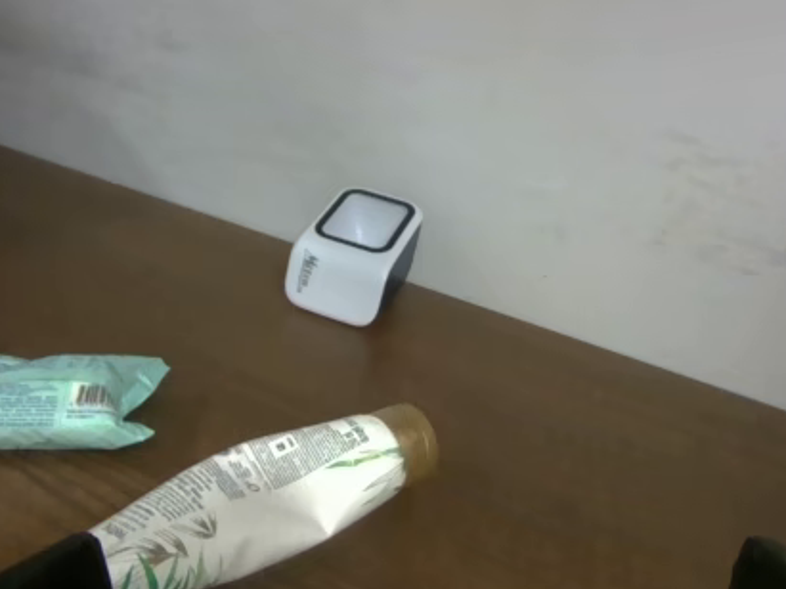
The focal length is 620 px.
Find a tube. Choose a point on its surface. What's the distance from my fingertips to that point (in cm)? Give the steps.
Where the fingertips would meet: at (410, 569), depth ~ 9.5 cm
Tube: at (274, 494), depth ~ 30.0 cm
Ahead = object depth - fingertip depth = 30.0 - 9.5 = 20.5 cm
Right of the fingertips ~ -6.6 cm
Down from the fingertips ~ 3.9 cm
Distance = sqrt(ahead**2 + right**2 + down**2) = sqrt(20.5**2 + (-6.6)**2 + 3.9**2) = 21.9 cm
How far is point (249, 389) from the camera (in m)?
0.438
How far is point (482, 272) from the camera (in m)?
0.640
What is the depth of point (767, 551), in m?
0.086
